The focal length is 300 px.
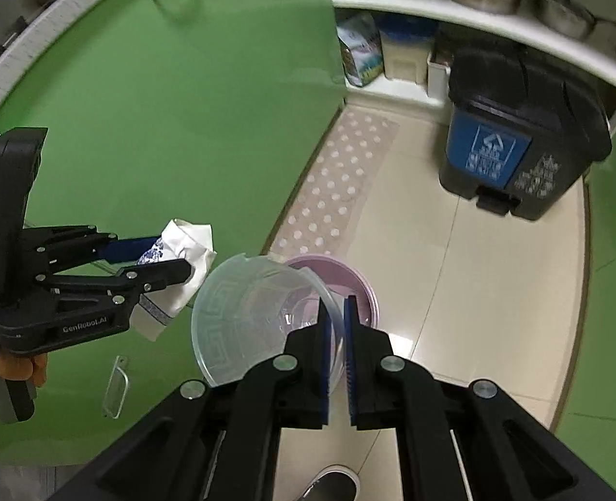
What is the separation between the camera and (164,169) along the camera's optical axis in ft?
1.333

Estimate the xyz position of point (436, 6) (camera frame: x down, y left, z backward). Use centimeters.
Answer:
(-64.7, -32.5, -53.2)

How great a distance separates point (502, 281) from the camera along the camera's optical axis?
0.669 meters

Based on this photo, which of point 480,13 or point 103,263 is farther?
point 480,13

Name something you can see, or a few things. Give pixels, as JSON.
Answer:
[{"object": "pink basin", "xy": [358, 291]}, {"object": "clear cup", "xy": [251, 320]}]

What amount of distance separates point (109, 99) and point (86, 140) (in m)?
0.056

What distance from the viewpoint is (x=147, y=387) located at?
50.2 cm

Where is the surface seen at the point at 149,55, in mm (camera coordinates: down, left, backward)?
(-248, 218, -288)

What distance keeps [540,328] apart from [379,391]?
810 millimetres

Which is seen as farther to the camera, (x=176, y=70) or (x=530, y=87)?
(x=530, y=87)

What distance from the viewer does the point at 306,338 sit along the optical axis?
0.096m

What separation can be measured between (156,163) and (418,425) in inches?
17.62

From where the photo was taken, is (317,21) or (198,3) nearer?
(198,3)

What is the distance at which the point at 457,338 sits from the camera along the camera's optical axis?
0.653m

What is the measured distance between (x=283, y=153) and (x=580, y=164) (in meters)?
0.719

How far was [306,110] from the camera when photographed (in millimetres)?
746

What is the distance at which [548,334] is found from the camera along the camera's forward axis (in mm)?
580

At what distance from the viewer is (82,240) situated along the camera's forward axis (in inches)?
6.81
